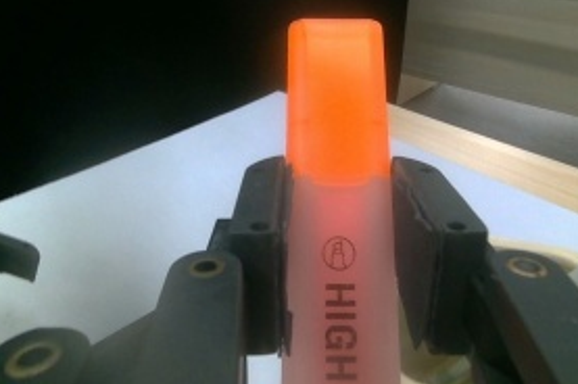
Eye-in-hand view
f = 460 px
Is the bright orange cap's width under 5 cm? True or false? true
Measure the straight-line distance from the bright orange cap located at 336,128 to the orange highlighter located at 343,345. Tell me briefly. Around 4 cm, point to point.
Give me the depth of the orange highlighter. Answer in a sentence. That's 7 cm.
